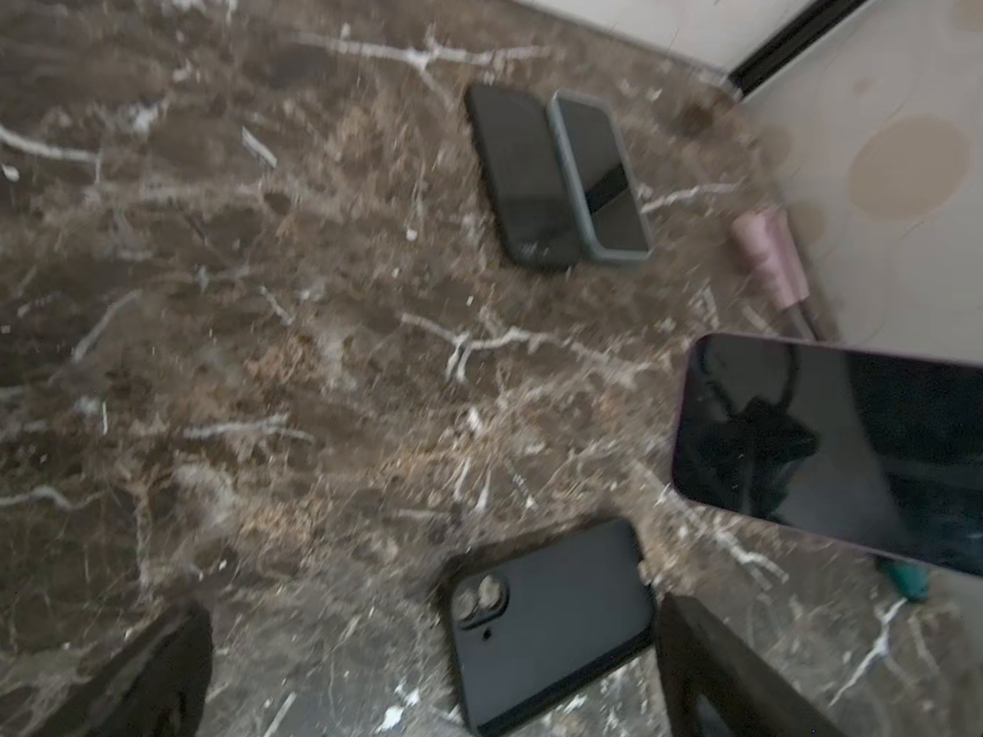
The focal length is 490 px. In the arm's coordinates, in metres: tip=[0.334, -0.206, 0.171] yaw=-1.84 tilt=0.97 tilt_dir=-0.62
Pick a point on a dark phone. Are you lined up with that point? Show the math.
Dark phone: at (525, 184)
Spot straight below the gripper: (271, 606)
Gap right in the picture ≈ 0.153 m
Gap up in the picture ≈ 0.273 m
Picture right, in the arm's axes = (cos(yaw), sin(yaw)) = (cos(-1.84), sin(-1.84)) = (-0.266, -0.964)
Picture up, in the arm's axes = (-sin(yaw), cos(yaw)) = (0.964, -0.266)
Move = gap right × picture right + gap up × picture up = 0.153 × (-0.266, -0.964) + 0.273 × (0.964, -0.266) = (0.222, -0.220) m
Goal = tip + move = (0.334, -0.206) + (0.222, -0.220) = (0.556, -0.426) m
Distance to move = √(0.222² + (-0.220)²) = 0.313 m
Lined up (within 0.02 m)? 0.313 ≥ 0.02, so no
